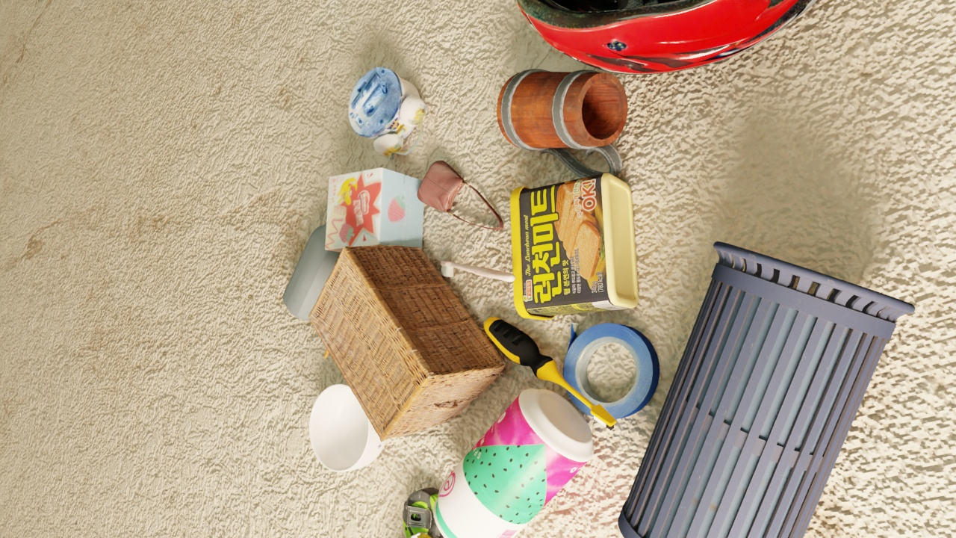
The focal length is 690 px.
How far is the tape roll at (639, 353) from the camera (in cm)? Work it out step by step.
Edges: (562, 372), (659, 372)
Real span ≈ 9.3 cm
Apparent span = 659 - 562 = 97 px
Distance from the camera = focal length * real span / apparent span = 690 * 9.3 / 97 = 66.2 cm
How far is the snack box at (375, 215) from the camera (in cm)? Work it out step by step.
Edges: (326, 209), (424, 209)
Real span ≈ 11.8 cm
Apparent span = 424 - 326 = 98 px
Distance from the camera = focal length * real span / apparent span = 690 * 11.8 / 98 = 83.1 cm
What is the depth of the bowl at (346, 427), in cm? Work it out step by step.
Edges: (320, 393), (364, 467)
Real span ≈ 10.5 cm
Apparent span = sqrt((364 - 320)^2 + (467 - 393)^2) = 86 px
Distance from the camera = focal length * real span / apparent span = 690 * 10.5 / 86 = 84.2 cm
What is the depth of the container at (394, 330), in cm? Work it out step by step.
Edges: (341, 252), (459, 414)
Real span ≈ 21.9 cm
Apparent span = sqrt((459 - 341)^2 + (414 - 252)^2) = 200 px
Distance from the camera = focal length * real span / apparent span = 690 * 21.9 / 200 = 75.6 cm
